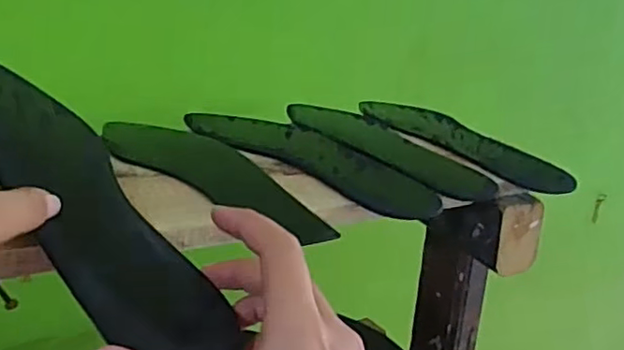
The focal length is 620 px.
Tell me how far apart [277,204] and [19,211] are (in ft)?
0.476

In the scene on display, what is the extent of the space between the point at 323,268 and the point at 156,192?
43.3 cm

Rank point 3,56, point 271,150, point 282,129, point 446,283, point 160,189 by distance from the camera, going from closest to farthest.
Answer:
point 160,189
point 271,150
point 282,129
point 446,283
point 3,56

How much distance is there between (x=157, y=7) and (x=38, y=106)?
1.683ft

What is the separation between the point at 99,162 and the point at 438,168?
0.226 metres

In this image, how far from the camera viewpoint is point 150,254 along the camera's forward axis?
0.286 meters

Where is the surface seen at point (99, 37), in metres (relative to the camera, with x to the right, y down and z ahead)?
(-0.279, -0.180, 0.815)

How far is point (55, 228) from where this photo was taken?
0.273 meters

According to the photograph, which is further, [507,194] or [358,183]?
[507,194]

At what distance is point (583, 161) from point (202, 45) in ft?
2.682

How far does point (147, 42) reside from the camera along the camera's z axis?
83.4 centimetres

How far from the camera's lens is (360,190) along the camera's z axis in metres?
0.375

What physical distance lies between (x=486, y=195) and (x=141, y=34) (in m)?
0.576

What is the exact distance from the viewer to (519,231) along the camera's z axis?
43.4cm

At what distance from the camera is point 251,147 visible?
0.431 meters

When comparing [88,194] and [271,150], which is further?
[271,150]

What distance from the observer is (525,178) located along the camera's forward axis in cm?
44.4

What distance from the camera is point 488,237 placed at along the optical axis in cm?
43.6

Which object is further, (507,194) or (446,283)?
(446,283)

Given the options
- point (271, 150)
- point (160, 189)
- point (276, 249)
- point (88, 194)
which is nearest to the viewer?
point (276, 249)

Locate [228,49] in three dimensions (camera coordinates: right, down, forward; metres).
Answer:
(-0.115, -0.173, 0.850)

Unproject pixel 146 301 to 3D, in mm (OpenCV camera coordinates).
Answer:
(-69, 53, 258)

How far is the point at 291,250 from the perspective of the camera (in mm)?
244
